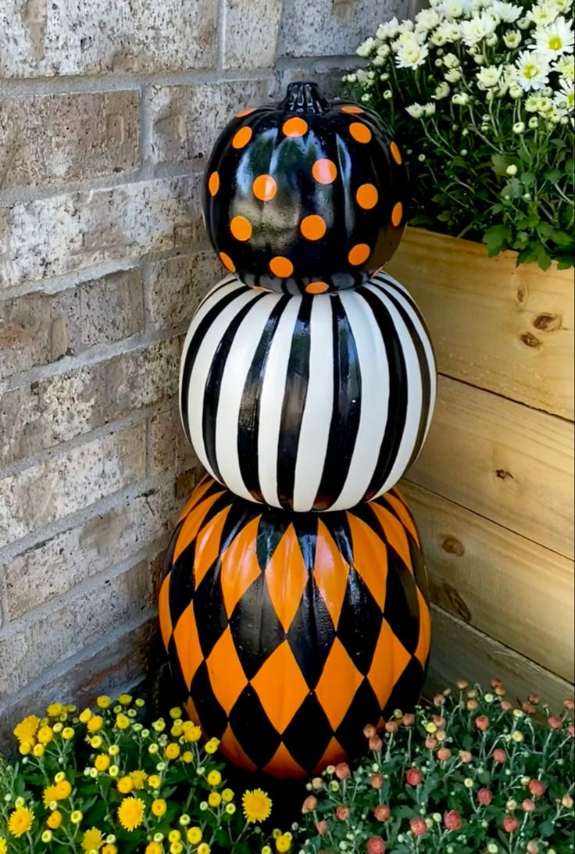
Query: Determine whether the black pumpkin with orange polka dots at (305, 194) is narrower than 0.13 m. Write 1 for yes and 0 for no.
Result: 0
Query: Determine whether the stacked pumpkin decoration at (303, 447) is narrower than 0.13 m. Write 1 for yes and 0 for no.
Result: 0
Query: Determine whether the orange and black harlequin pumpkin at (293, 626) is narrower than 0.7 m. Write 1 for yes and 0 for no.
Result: 1
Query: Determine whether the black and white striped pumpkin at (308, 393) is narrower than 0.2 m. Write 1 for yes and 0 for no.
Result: 0
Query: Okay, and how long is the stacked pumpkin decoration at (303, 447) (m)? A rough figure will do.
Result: 0.7 m.
